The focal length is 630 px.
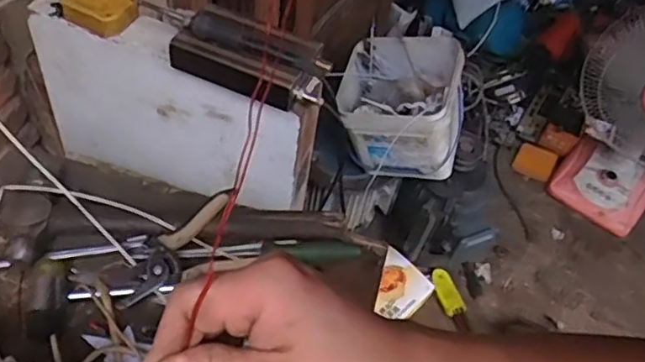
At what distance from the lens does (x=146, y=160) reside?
83.9 centimetres

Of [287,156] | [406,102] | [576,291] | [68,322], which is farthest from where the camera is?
[576,291]

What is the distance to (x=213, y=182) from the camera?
0.817 meters

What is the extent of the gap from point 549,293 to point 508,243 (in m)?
0.151

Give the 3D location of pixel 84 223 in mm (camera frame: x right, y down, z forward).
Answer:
(-248, 44, 645)

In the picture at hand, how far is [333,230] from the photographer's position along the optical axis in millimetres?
671

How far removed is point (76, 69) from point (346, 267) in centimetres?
40.7

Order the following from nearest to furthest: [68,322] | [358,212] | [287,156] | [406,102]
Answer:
[68,322] < [287,156] < [406,102] < [358,212]

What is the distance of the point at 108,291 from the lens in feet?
2.014

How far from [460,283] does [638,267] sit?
45.5cm

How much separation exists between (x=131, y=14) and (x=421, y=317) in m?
1.025

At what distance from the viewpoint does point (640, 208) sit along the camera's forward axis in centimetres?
164.3

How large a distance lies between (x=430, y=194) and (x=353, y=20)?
1.371ft

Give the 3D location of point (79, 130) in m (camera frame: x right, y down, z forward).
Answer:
(-0.335, -0.070, 0.848)

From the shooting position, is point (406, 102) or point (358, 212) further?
point (358, 212)

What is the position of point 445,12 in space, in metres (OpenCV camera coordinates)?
(0.347, -0.482, 1.780)

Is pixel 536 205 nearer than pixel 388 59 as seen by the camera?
No

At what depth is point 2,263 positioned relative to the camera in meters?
0.641

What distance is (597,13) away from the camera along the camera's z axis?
183.5 centimetres

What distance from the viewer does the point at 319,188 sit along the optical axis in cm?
135.8

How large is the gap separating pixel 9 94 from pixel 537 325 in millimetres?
1227

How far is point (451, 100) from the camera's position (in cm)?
112.3

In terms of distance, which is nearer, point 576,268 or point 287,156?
point 287,156
